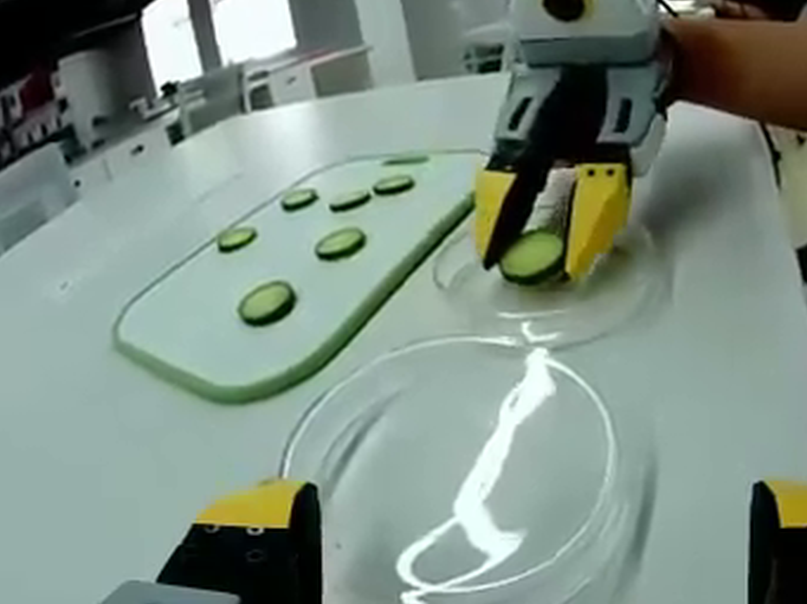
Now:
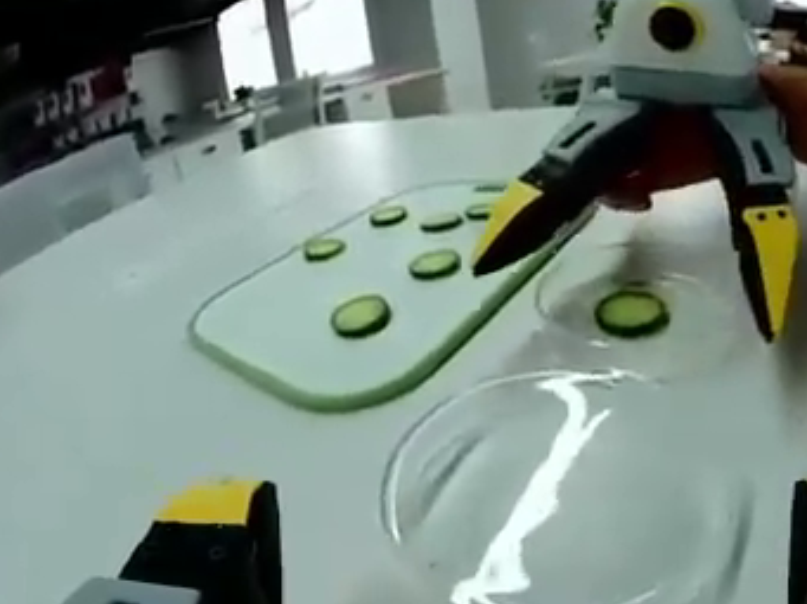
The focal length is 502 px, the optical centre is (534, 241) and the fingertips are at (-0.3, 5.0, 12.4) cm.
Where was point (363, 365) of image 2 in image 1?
[268, 353]
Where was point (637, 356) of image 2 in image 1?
[540, 320]
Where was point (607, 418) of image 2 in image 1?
[509, 382]
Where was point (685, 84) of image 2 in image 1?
[586, 48]
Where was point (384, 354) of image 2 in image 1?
[288, 339]
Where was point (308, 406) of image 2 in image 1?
[217, 398]
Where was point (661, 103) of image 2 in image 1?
[572, 65]
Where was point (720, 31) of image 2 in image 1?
out of view
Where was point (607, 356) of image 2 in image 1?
[508, 323]
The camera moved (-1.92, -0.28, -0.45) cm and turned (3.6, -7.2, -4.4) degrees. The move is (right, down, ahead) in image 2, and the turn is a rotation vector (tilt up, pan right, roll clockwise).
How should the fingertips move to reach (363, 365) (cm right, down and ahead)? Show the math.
Match in image 1: (268, 353)
Lens distortion: too large to triangulate
Depth by eye ≈ 21.4 cm
Right of the camera ≈ -7.8 cm
Down from the camera ≈ 5.7 cm
From the fingertips = (right, down, depth) - fingertips = (-7.8, 5.7, 21.4) - (-0.3, 5.0, 12.4) = (-7.5, 0.7, 9.0) cm
Is that point where the fingertips would close? no
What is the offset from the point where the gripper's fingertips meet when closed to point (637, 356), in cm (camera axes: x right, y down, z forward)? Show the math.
Match in image 1: (540, 320)
Lens distortion: too large to triangulate
Depth by eye ≈ 20.8 cm
Right of the camera ≈ 4.4 cm
Down from the camera ≈ 4.9 cm
From the fingertips = (right, down, depth) - fingertips = (4.4, 4.9, 20.8) - (-0.3, 5.0, 12.4) = (4.7, -0.1, 8.4) cm
Is that point where the fingertips would close? no
